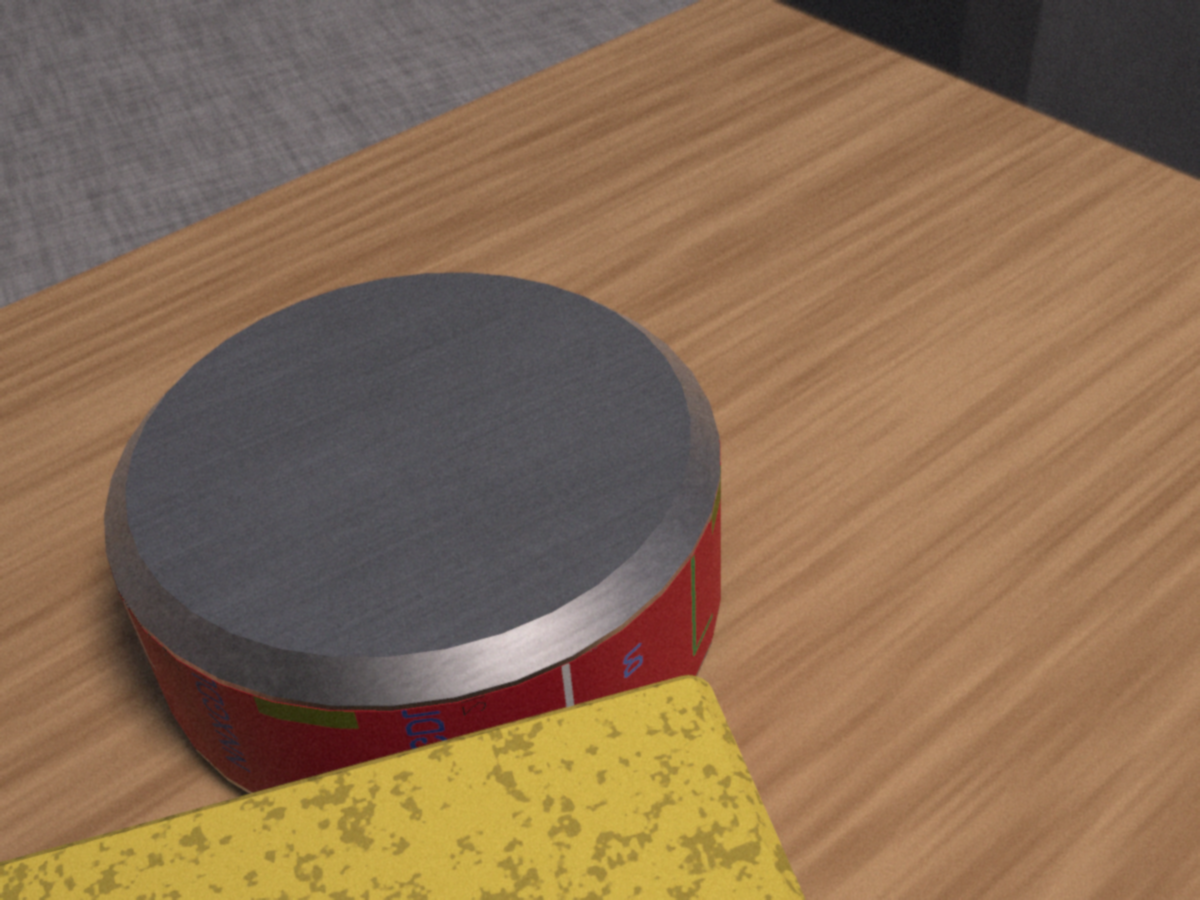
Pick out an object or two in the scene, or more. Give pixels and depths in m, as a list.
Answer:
- can [416,522]: 0.177 m

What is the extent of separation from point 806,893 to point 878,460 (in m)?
0.08

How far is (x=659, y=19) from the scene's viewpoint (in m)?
0.36

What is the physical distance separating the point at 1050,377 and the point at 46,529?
17.5cm

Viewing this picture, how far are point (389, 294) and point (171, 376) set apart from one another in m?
0.07

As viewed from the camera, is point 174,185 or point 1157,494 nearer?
point 1157,494

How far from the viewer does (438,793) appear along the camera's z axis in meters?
0.15

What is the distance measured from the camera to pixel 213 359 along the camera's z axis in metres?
0.20

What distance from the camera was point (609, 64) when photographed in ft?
1.11

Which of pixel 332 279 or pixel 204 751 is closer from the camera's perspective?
pixel 204 751

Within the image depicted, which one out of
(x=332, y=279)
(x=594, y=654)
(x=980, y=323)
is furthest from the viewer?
(x=332, y=279)

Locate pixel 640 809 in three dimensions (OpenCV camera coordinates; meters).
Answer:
(0.004, 0.038, 0.146)

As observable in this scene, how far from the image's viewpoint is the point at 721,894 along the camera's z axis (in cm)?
13.8

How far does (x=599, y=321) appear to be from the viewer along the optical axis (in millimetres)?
205

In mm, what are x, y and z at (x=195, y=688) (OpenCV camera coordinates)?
(-50, 30, 171)

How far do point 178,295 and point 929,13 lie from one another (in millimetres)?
2160

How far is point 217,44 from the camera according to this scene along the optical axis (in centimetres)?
36.1

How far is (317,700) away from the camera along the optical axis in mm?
161
